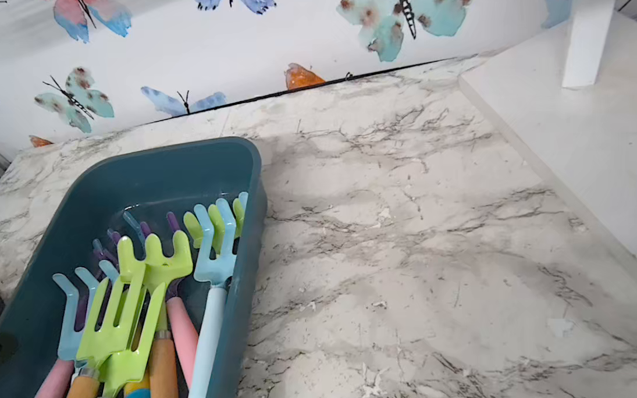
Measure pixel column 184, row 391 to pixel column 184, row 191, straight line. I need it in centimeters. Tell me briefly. Pixel column 184, row 391 and pixel column 184, row 191 sit about 22.8 centimeters from each other.
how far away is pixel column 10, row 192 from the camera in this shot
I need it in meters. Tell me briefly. The distance between the lens and pixel column 10, row 192 is 0.658 meters.
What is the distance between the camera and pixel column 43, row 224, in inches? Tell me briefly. From where the picture was taken, pixel column 43, row 224 is about 22.4 inches away.
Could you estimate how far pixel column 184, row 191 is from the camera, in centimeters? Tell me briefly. The range from the camera to pixel column 184, row 191 is 46.9 centimeters.
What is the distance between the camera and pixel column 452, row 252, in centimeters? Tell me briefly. From the viewpoint of this photo, pixel column 452, row 252 is 34.8 centimeters away.
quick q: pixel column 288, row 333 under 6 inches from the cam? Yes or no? No
